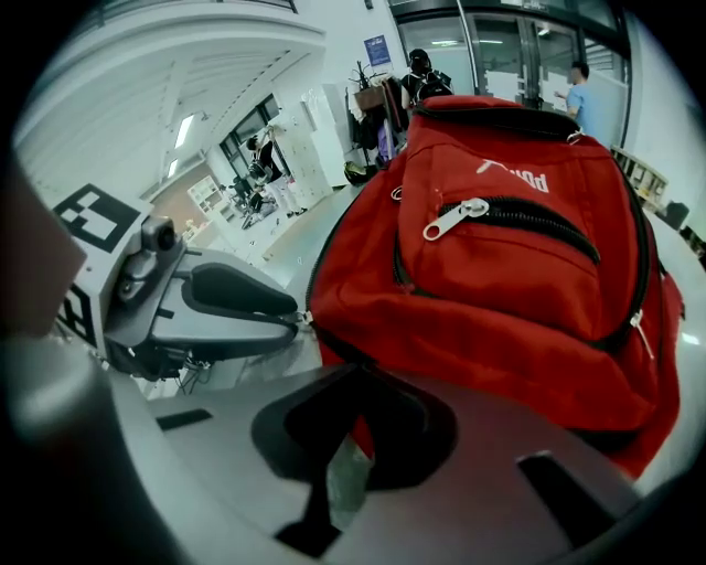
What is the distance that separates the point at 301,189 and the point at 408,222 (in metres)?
3.626

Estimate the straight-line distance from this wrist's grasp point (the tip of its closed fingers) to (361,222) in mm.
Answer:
139

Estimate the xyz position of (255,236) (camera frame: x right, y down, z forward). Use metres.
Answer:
(-2.180, -0.935, 3.061)

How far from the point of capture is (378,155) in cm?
195.1

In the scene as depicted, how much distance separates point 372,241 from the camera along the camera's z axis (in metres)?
0.165

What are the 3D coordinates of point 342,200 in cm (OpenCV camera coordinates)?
(-26.5, -119.7, 229.6)

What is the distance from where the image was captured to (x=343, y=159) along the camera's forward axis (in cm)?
222.9

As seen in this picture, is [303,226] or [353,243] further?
[303,226]

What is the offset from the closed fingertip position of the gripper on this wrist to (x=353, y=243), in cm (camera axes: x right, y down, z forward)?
(0.0, -9.2, 5.8)

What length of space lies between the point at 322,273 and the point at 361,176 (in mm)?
2725

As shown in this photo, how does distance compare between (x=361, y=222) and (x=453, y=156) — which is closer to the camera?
(x=453, y=156)

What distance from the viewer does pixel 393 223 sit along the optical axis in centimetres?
17.0

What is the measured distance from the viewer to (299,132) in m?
2.096

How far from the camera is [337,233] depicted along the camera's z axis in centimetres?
16.9

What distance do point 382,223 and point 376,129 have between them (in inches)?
96.32

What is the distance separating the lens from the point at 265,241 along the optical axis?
8.765 ft

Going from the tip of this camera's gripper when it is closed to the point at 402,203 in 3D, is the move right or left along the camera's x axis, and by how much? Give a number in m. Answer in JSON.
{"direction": "right", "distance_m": 0.044}

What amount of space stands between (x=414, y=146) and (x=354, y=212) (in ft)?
0.365

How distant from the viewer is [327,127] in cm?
191.8

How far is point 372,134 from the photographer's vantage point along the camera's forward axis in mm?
1754

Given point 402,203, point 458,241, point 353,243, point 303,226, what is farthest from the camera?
point 303,226

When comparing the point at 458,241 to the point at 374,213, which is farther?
the point at 374,213

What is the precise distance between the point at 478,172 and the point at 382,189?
0.129m

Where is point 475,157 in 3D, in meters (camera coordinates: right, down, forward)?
(0.103, -0.111, 0.110)

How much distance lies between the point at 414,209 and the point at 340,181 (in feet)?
9.698

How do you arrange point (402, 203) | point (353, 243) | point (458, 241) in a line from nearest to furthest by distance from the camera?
1. point (458, 241)
2. point (402, 203)
3. point (353, 243)
